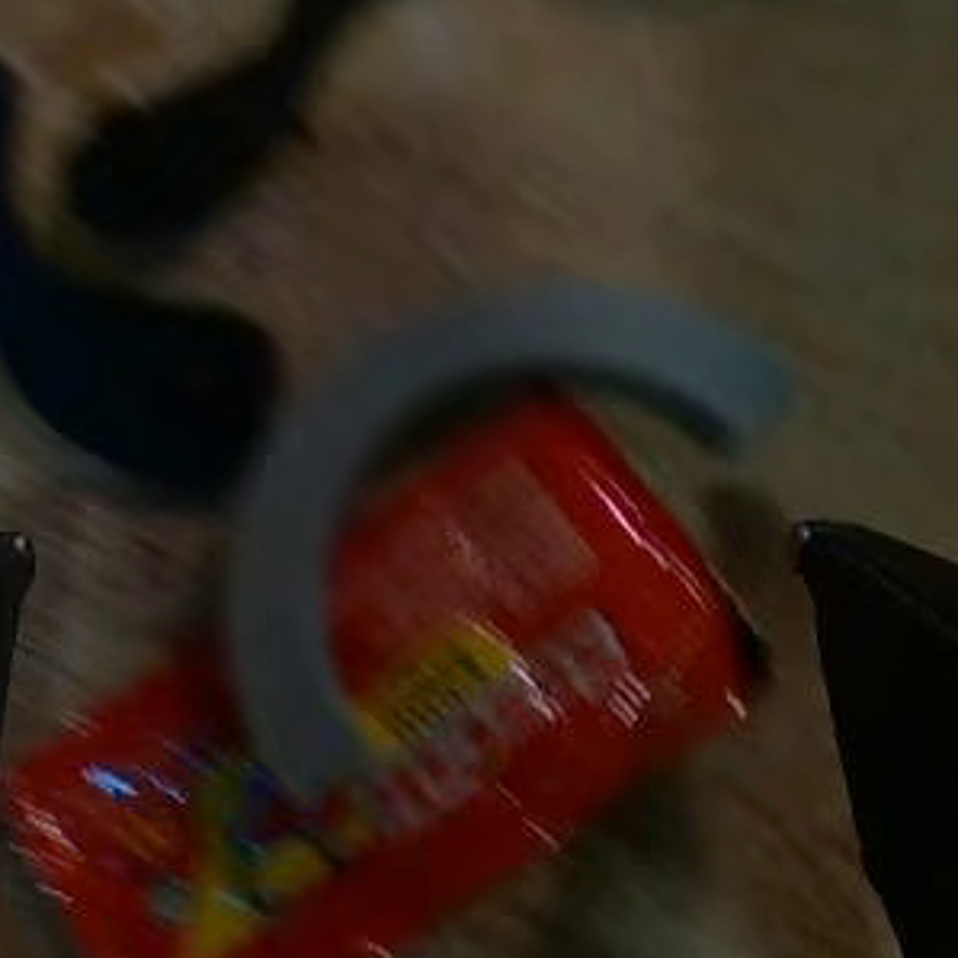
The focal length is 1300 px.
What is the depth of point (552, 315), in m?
0.119
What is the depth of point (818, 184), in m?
0.130
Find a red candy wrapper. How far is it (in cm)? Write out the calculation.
Location: (543, 642)
Edge pixels: (79, 940), (678, 523)
Span in the image = √((678 - 79)² + (940 - 523)²) = 730 px
Physical span ≈ 6.1 cm
Depth = focal length · physical span / span in the image = 1300 · 6.1 / 730 = 10.9 cm
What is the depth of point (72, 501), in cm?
13.3
